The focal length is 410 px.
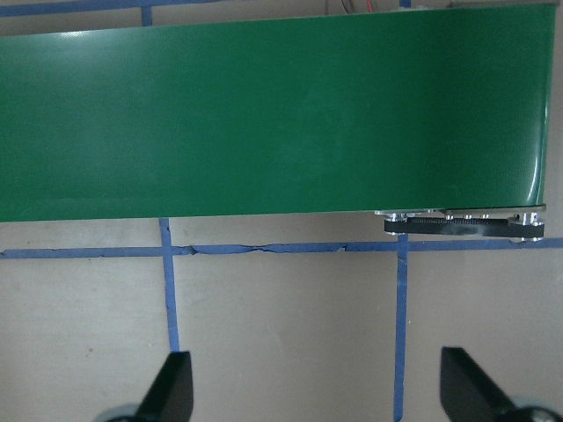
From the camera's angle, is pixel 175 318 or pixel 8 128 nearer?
pixel 8 128

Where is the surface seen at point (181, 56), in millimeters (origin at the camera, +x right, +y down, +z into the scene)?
(-81, -121, 318)

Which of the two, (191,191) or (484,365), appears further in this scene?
(484,365)

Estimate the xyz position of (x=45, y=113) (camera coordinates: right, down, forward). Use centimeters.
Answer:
(-19.6, -7.9, 33.1)

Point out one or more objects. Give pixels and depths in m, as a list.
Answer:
- green belt (264,114): 0.325 m

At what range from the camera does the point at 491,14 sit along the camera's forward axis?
0.985ft

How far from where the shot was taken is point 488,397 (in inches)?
4.40

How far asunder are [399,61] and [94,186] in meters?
0.266

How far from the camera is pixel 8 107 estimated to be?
331 millimetres

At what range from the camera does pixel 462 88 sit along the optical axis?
0.312 meters

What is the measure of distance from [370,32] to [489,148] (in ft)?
0.423

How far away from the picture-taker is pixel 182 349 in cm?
43.9

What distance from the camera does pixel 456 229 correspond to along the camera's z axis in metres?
0.346

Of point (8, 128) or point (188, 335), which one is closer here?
point (8, 128)

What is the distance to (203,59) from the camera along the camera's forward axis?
1.044 feet

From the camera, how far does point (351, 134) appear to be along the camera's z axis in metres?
0.324

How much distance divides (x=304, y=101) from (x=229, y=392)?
32.1 centimetres

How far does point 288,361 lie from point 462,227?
0.742ft
